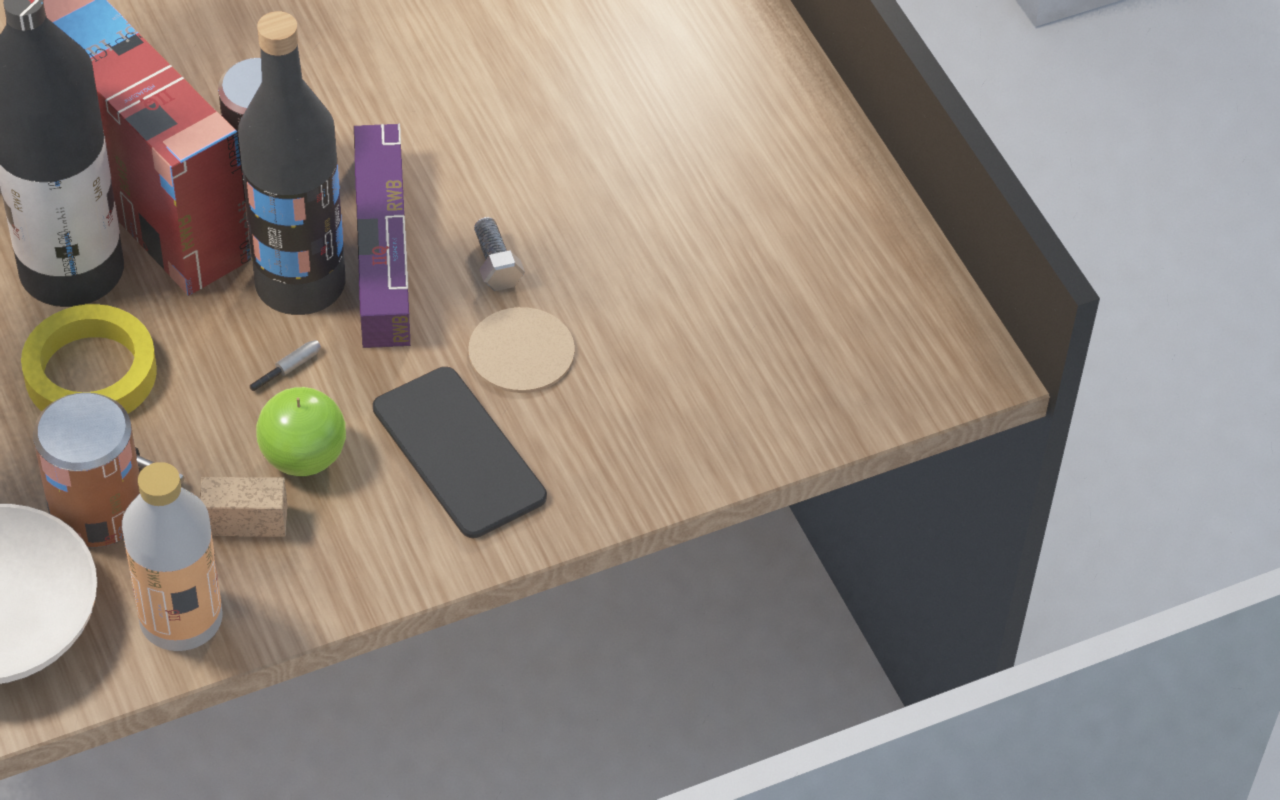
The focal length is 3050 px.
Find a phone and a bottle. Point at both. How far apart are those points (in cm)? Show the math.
Phone: pixel (459, 452), depth ~ 244.1 cm
Bottle: pixel (291, 181), depth ~ 240.2 cm
Difference in the image plane ~ 25.0 cm
Depth difference = 244.1 - 240.2 = 3.9 cm
Straight-line distance = sqrt(difference in the image plane**2 + depth difference**2) = sqrt(25.0**2 + 3.9**2) = 25.3 cm
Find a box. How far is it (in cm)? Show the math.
Location: (162, 150)
Edges: (120, 14), (214, 280)
Size in pixels = sqrt((214 - 120)**2 + (280 - 14)**2) = 282 px
Actual size ~ 23.1 cm
Depth = focal length * actual size / size in pixels = 3050 * 23.1 / 282 = 249.8 cm
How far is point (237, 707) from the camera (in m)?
3.066
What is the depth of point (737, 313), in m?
2.548
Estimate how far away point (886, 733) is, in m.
2.098
